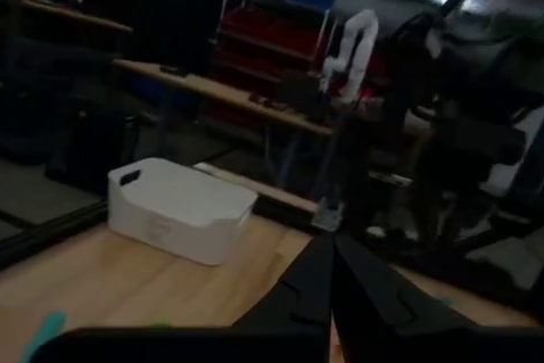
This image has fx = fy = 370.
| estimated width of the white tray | 19.2 cm |
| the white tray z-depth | 61.3 cm |
